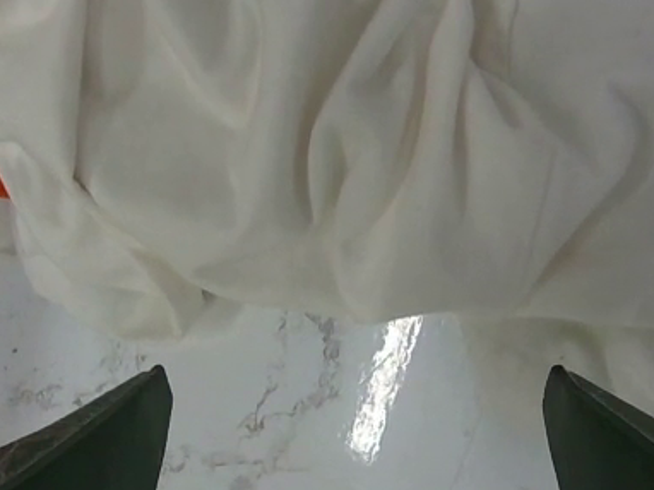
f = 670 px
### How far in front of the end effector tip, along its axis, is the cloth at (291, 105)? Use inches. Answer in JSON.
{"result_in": 3.5}

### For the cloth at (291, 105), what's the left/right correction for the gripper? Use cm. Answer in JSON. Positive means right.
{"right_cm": -1.8}

